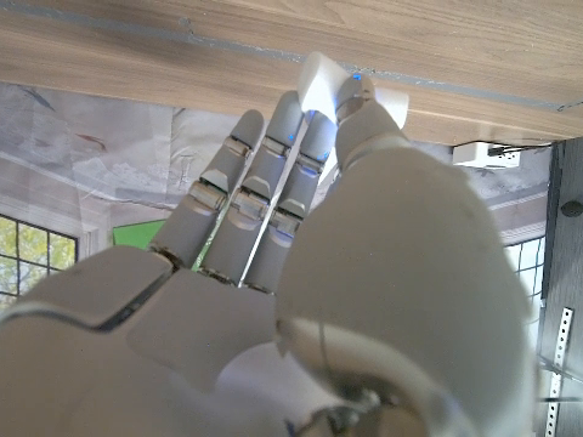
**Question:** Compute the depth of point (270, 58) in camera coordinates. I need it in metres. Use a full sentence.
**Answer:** Measured from the camera, point (270, 58) is 0.379 metres away.

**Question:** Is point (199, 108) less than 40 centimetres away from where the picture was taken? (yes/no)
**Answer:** No.

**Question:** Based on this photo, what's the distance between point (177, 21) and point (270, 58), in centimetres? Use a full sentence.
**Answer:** The estimated distance from point (270, 58) to point (177, 21) is 12.3 centimetres.

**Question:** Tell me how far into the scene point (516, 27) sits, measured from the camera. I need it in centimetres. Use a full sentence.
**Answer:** Point (516, 27) appears at a camera distance of 30.7 centimetres.

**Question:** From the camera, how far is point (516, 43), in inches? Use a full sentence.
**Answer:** Point (516, 43) is at a depth of 13.1 inches.

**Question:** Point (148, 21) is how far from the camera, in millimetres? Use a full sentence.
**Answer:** The range from the camera to point (148, 21) is 308 millimetres.

